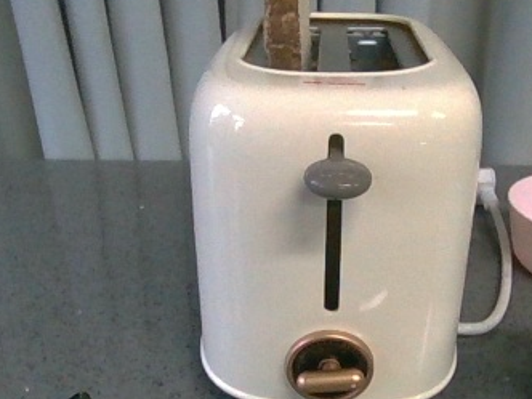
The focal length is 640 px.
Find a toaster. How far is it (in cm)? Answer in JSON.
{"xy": [335, 170], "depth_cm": 22.5}
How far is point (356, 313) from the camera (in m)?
0.273
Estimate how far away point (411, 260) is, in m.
0.265
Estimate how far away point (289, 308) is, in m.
0.273
